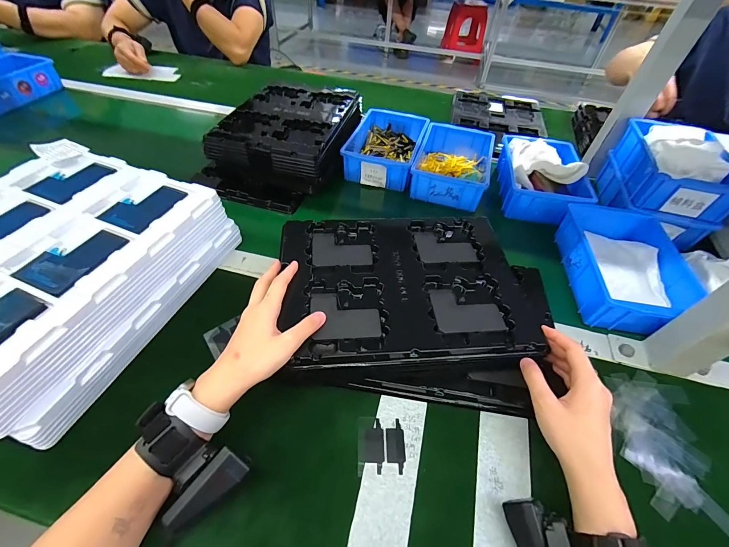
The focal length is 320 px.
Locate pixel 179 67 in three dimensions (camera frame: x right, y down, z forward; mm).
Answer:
(-573, -638, 1005)

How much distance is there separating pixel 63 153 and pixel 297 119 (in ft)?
1.247

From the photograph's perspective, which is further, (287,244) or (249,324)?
(287,244)

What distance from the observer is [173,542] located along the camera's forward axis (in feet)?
0.912

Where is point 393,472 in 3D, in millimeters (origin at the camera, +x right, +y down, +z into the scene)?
(28, 197, 321)

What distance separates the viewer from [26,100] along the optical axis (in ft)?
2.677

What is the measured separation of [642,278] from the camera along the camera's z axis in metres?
0.480

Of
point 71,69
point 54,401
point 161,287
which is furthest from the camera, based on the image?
point 71,69

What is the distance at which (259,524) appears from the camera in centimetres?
29.3

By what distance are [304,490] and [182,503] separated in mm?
104

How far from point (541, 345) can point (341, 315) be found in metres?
0.219

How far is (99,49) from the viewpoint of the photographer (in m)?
1.133

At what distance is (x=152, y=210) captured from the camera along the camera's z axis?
439 millimetres

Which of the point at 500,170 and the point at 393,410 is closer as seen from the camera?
the point at 393,410

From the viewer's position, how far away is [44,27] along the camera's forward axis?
1.170 meters

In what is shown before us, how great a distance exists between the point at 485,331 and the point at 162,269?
393 millimetres

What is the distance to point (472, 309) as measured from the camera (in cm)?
37.9

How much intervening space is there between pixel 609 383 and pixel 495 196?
1.323ft

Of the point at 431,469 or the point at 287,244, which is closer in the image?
the point at 431,469

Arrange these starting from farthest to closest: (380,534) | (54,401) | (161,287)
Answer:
(161,287) > (54,401) > (380,534)

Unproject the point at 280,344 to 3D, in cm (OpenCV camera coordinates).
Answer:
(-8.2, 7.0, 31.7)

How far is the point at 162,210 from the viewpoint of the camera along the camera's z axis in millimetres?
436

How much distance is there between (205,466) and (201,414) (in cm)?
4.4
